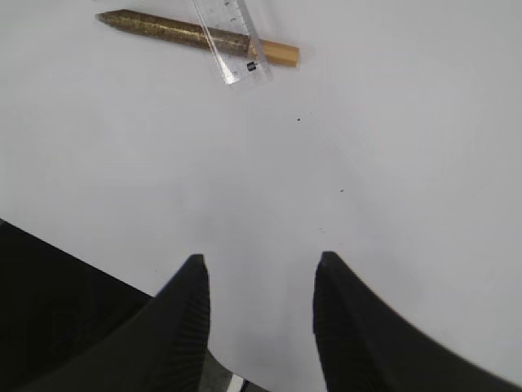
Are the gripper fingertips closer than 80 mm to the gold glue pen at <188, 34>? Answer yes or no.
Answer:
No.
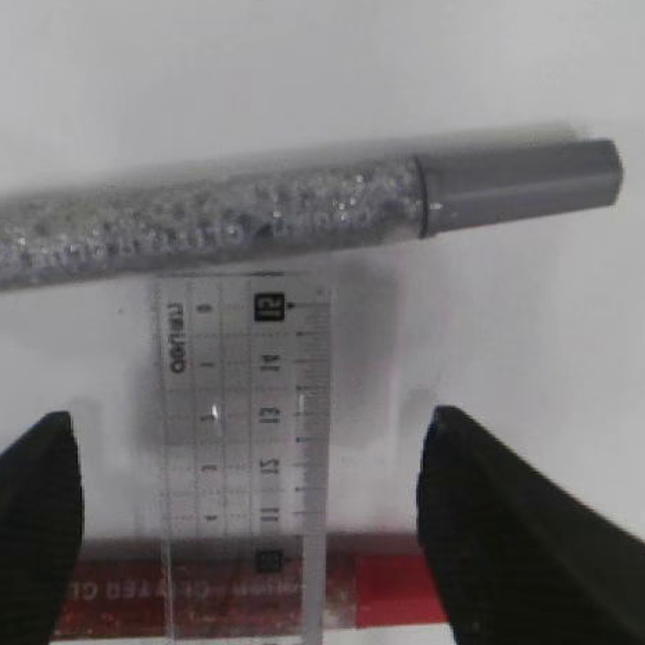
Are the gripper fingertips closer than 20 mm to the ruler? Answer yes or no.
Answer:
Yes.
